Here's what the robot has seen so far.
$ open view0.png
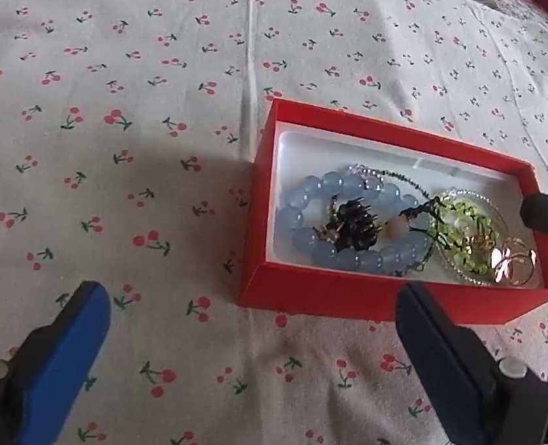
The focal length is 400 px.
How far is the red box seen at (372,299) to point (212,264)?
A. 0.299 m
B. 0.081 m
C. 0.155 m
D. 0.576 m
B
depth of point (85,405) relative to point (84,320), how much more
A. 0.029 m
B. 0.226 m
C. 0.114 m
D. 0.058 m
D
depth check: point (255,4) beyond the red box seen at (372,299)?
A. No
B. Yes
B
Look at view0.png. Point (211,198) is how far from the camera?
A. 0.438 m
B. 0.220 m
B
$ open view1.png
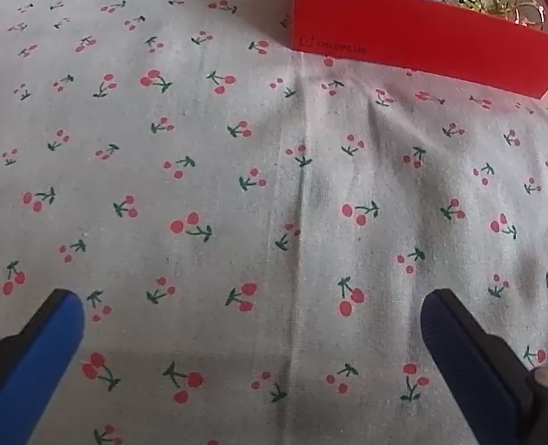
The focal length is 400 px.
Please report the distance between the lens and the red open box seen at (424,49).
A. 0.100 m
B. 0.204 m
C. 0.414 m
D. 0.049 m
B
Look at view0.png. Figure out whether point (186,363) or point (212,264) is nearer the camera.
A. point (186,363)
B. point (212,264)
A
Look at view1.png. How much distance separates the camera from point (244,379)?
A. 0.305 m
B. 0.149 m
B
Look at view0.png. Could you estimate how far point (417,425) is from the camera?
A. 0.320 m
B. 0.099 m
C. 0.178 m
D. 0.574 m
C
